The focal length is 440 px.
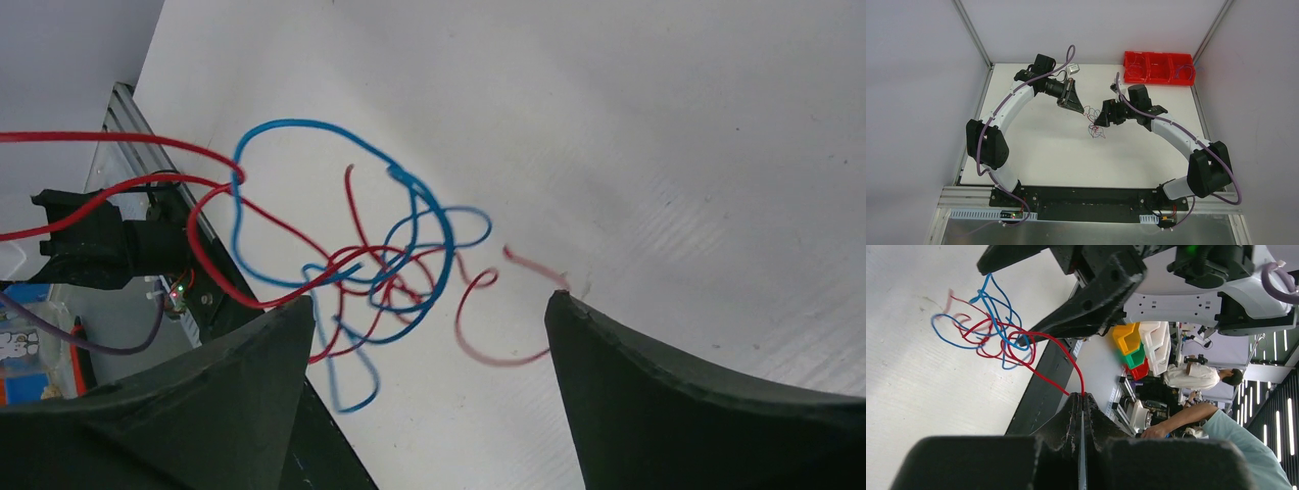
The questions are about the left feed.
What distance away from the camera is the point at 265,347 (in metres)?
0.106

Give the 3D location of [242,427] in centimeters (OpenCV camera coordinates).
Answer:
(-4.1, 3.8, 9.3)

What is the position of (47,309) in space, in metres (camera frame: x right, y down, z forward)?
(-0.670, 0.105, 0.757)

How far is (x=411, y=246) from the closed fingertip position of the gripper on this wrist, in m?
0.189

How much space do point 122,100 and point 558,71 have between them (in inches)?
25.09

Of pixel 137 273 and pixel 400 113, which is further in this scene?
pixel 137 273

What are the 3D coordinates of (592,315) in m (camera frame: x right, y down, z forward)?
(0.042, 0.018, 0.118)

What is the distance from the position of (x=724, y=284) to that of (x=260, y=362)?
22.6 cm

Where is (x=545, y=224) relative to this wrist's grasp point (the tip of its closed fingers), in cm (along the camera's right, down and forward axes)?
(7.1, -3.4, 12.8)

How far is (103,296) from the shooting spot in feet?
2.205

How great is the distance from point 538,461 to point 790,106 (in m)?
0.240

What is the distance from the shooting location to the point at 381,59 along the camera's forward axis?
1.159 ft

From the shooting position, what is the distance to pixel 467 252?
0.309 metres

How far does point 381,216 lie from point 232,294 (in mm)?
214

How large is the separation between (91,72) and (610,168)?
0.705 meters

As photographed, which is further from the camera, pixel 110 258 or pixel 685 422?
pixel 110 258

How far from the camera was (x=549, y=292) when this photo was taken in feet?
0.908

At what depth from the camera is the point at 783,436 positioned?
4.9cm

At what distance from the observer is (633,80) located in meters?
0.249

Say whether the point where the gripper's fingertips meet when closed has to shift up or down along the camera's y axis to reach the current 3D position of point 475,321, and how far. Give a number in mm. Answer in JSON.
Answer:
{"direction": "down", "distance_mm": 33}

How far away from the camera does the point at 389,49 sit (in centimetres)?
35.0

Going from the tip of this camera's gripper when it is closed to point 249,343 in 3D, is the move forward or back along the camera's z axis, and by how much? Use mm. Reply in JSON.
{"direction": "back", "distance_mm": 50}

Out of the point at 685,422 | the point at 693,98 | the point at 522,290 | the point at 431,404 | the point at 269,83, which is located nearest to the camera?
the point at 685,422

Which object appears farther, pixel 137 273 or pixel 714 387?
pixel 137 273

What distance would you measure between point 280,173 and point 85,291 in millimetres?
526

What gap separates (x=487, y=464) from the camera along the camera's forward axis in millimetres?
301

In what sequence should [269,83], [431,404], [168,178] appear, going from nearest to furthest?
1. [431,404]
2. [269,83]
3. [168,178]
